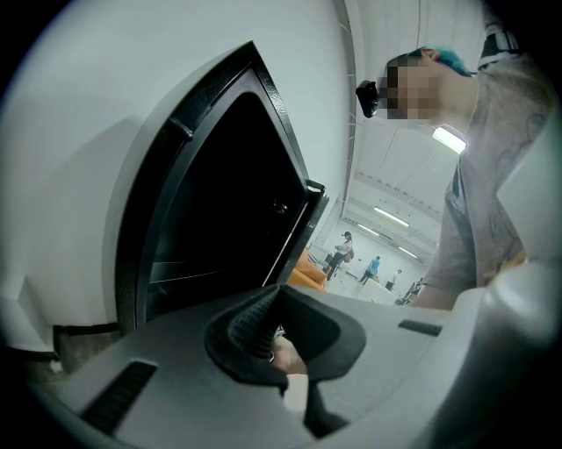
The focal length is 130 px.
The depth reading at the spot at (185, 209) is 0.4 metres.
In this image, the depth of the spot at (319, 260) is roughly 2.5 metres.
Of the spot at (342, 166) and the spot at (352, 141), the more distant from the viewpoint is the spot at (342, 166).
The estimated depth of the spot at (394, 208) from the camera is 3.0 metres.
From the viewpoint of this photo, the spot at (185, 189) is 0.3 metres away.
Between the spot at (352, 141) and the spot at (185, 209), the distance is 2.5 metres.
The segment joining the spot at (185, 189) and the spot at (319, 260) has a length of 2.6 metres.
